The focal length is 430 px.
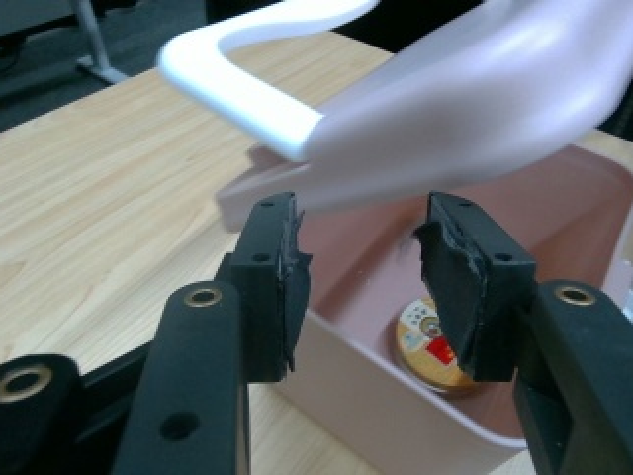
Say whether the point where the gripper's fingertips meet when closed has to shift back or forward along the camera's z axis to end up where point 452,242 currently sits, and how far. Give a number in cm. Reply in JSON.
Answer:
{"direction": "back", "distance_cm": 1.9}

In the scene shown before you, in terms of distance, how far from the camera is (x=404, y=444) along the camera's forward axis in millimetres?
204

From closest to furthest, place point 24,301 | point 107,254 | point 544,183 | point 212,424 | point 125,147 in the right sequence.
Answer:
point 212,424 → point 544,183 → point 24,301 → point 107,254 → point 125,147

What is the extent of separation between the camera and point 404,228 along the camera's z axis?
385 millimetres

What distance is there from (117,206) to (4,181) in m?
0.117

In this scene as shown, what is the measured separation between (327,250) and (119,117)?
32.2 centimetres

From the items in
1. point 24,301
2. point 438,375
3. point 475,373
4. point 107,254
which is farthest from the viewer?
point 107,254

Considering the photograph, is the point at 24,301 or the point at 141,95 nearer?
the point at 24,301

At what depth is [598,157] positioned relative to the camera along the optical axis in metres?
0.272

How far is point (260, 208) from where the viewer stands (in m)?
0.103

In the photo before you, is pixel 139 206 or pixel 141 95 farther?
pixel 141 95

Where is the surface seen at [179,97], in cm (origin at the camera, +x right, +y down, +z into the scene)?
(-16.7, -16.9, 52.6)

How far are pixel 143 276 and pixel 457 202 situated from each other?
11.79 inches

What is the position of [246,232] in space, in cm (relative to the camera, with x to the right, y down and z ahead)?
(-1.5, -0.1, 9.1)

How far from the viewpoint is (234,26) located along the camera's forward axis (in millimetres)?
214

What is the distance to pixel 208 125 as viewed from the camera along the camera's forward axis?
1.605ft

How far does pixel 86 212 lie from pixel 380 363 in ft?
1.071

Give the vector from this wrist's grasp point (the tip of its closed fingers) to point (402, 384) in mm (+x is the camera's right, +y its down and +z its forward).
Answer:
(21, 51, 55)

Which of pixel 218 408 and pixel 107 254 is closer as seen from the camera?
pixel 218 408

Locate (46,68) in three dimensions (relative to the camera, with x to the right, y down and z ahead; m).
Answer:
(-1.096, -0.688, 1.770)

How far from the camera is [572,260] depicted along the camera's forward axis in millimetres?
281

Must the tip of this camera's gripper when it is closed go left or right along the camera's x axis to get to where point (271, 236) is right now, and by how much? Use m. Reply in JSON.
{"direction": "left", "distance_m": 0.022}

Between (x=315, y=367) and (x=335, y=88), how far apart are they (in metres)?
0.434

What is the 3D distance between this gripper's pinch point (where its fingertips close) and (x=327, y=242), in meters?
0.202

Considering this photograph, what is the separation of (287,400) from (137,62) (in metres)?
1.946

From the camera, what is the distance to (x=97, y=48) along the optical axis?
166.1 cm

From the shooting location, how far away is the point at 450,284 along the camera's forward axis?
0.093 metres
